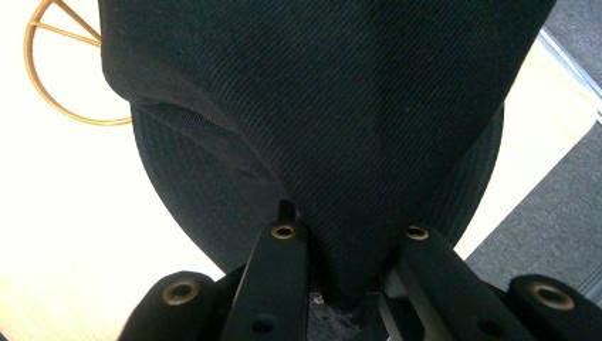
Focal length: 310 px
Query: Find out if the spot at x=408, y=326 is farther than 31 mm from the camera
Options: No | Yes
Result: Yes
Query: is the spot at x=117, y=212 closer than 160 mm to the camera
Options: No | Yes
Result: No
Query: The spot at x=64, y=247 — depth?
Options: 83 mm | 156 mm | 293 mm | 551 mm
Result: 293 mm
